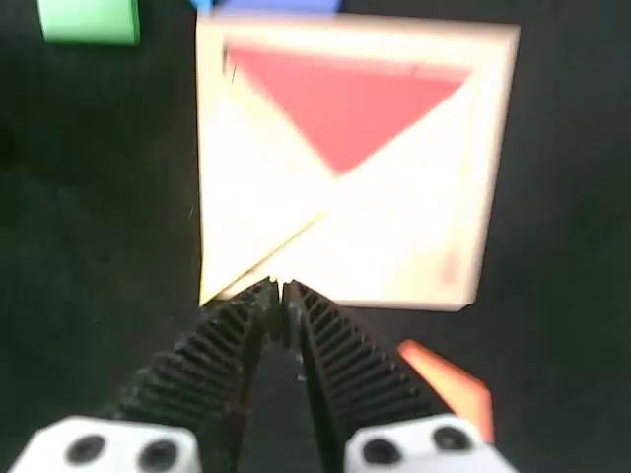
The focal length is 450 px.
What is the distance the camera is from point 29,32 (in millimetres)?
171

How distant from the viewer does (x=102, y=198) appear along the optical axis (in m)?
0.19

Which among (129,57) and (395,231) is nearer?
(129,57)

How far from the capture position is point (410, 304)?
0.22 meters

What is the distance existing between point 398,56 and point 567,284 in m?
0.14

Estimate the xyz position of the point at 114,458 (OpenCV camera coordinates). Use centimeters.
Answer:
(-3.0, 3.6, 7.0)

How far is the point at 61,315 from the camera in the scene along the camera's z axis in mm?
213

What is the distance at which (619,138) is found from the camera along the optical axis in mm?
194

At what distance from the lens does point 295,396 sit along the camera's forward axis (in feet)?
0.77

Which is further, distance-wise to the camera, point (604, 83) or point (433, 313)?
point (433, 313)

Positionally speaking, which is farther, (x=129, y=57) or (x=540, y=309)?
(x=540, y=309)

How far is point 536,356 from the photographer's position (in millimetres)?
231

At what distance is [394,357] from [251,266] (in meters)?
0.12

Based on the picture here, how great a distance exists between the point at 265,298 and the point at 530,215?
0.14 m

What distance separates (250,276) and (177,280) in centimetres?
3.4

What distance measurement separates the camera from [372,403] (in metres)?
0.09

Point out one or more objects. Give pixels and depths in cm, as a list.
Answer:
- wooden tray [484,148]: 19.1 cm

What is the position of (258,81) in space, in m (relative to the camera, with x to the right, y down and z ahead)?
(-0.020, -0.060, 0.180)
